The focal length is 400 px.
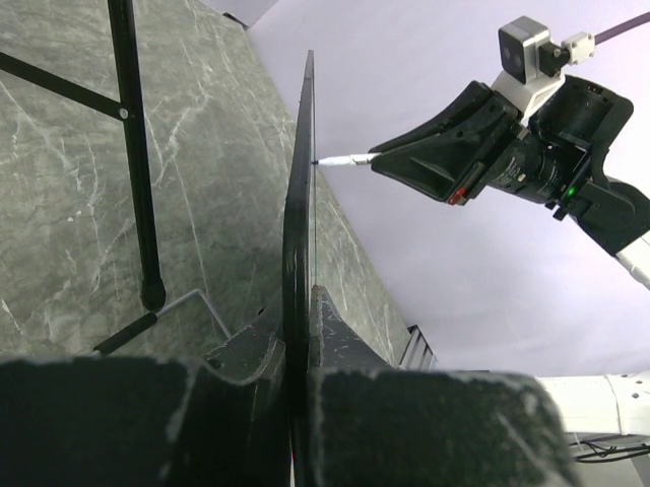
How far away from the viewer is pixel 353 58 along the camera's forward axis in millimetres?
749

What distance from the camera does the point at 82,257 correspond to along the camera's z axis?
0.303 meters

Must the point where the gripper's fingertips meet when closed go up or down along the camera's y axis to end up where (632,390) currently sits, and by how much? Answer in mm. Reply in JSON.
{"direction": "down", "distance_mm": 143}

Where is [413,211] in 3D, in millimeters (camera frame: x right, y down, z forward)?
(174, -67, 768)

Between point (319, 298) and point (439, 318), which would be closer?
point (319, 298)

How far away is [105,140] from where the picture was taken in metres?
0.371

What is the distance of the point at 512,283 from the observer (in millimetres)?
729

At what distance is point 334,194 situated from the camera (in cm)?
81.8

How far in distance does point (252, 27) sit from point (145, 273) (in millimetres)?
687

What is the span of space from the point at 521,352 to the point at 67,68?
81.6cm

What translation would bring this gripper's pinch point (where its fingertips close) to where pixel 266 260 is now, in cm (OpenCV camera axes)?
(-6.5, 0.0, 35.0)

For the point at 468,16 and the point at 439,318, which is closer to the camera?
the point at 468,16

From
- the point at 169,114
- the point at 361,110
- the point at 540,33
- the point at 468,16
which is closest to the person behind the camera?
the point at 540,33

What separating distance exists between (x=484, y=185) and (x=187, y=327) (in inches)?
11.84

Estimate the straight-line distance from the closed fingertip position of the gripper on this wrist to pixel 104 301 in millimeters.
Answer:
224

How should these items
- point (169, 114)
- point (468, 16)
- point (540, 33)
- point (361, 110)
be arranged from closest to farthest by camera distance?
point (540, 33)
point (169, 114)
point (468, 16)
point (361, 110)

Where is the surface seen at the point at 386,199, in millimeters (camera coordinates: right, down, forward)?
(124, -92, 783)

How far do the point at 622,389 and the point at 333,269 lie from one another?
0.395 meters

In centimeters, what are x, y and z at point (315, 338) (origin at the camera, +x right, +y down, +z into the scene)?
(-0.2, 2.1, 9.2)

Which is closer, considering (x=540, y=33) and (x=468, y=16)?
(x=540, y=33)

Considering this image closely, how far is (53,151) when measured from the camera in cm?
32.2

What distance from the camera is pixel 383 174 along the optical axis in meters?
0.367

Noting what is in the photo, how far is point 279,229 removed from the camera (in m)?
0.559

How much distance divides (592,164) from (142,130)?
0.389 metres

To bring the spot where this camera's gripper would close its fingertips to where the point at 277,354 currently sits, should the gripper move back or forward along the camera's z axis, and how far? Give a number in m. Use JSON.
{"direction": "back", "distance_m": 0.067}

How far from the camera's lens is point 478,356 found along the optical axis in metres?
0.786

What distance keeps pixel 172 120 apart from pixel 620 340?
2.597ft
